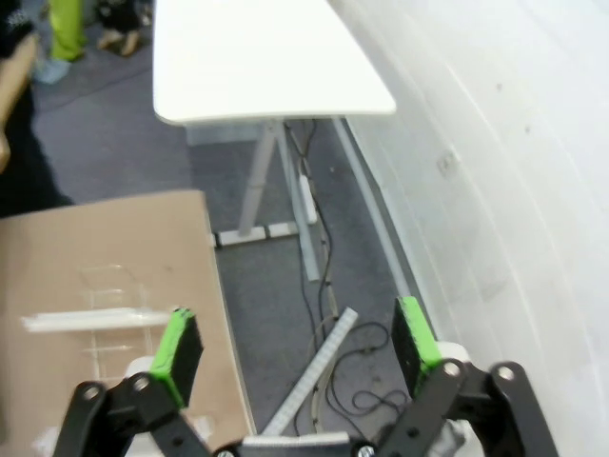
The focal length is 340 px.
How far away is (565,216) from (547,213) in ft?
0.224

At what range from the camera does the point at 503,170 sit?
103.8 cm

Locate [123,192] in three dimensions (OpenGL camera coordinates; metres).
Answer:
(-0.865, 0.201, -1.492)

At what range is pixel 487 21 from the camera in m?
0.931

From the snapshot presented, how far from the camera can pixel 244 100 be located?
71.9 cm

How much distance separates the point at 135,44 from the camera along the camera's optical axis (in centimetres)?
187.2

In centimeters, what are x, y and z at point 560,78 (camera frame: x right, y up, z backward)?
(76.4, 46.5, -75.1)

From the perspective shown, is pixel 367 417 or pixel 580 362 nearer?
pixel 580 362

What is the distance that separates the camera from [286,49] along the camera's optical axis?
842 millimetres

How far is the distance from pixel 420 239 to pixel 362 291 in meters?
0.362

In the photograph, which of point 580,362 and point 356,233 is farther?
point 356,233

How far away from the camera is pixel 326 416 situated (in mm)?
1306

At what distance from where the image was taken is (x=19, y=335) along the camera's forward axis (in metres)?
0.401

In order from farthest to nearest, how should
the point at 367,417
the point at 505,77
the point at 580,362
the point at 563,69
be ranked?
the point at 367,417
the point at 505,77
the point at 580,362
the point at 563,69

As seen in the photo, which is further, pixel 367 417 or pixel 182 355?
pixel 367 417

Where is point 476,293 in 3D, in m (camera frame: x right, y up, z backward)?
(0.673, -0.231, -1.233)

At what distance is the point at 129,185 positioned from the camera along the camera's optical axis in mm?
1521

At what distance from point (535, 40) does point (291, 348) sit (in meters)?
1.472

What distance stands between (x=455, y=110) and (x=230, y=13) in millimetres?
886

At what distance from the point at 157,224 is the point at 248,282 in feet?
3.157

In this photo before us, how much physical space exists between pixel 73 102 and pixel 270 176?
1.307 meters

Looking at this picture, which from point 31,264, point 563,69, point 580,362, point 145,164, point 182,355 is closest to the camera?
point 182,355

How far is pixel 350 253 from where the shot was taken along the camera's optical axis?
165.3 cm
